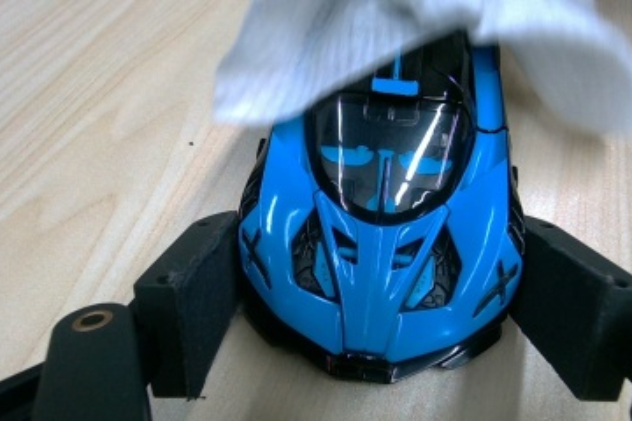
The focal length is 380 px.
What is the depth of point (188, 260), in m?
0.07
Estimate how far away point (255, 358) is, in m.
0.10
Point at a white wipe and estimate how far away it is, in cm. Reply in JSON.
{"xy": [313, 44], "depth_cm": 9.1}
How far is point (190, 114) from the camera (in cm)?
13.6
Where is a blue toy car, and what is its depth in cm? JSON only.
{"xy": [383, 220], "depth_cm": 8.2}
